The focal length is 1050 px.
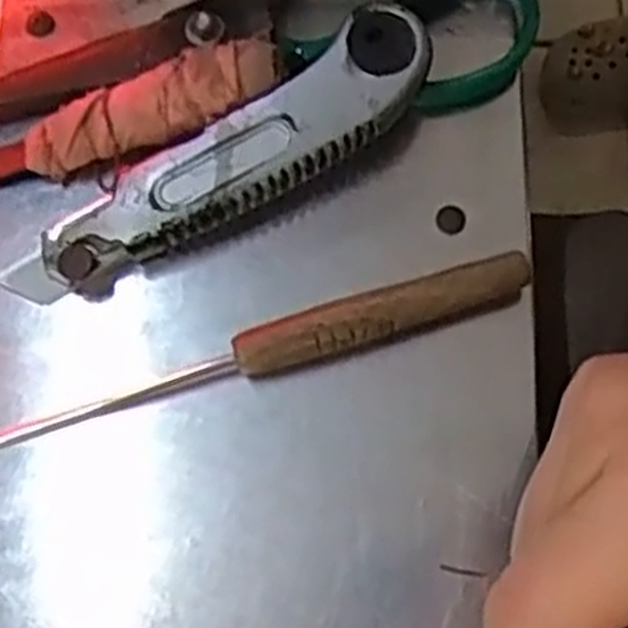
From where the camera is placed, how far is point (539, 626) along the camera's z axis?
0.686ft

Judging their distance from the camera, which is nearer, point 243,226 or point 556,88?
point 243,226

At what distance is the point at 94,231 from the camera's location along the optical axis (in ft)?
1.16

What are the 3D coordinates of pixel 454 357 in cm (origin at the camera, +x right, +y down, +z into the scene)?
(4.7, 1.5, 34.8)

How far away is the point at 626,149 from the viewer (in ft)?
4.20

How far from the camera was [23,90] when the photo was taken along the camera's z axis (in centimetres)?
38.1

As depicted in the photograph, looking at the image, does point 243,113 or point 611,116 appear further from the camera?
point 611,116

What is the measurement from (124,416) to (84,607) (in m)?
0.06

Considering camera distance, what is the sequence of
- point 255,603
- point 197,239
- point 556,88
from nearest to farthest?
point 255,603, point 197,239, point 556,88

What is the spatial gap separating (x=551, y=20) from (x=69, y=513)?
1.32 m

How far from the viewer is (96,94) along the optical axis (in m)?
0.38

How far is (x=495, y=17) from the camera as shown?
1.311ft

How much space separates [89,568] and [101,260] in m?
0.10

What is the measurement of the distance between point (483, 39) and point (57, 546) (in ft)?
0.78

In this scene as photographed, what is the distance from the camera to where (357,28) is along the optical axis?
1.189 feet

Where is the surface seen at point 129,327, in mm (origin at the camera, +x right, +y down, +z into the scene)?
(-64, 5, 366)

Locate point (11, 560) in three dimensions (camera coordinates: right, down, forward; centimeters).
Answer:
(-9.5, 7.8, 33.6)

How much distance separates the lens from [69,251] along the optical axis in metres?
0.35

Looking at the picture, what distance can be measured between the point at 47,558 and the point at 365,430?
4.26 inches

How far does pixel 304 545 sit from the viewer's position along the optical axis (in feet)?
1.09

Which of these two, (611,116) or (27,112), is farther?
(611,116)

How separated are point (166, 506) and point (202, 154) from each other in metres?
0.12

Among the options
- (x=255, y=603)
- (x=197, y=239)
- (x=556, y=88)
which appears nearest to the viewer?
(x=255, y=603)
